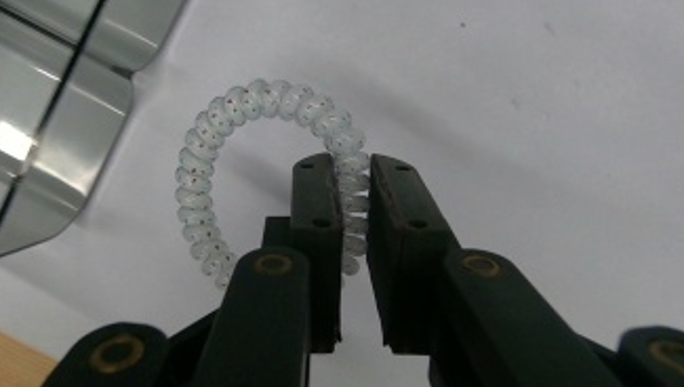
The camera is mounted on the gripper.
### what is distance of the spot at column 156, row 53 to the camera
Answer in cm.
That's 14.9 cm.

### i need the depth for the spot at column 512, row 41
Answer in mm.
Maybe 153 mm.

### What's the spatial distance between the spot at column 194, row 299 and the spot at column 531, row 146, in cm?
Looks like 12.6 cm.

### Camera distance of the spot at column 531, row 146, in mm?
Depth: 156 mm.

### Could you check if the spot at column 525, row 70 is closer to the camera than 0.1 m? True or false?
false

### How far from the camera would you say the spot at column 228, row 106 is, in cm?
10.7 cm or so.

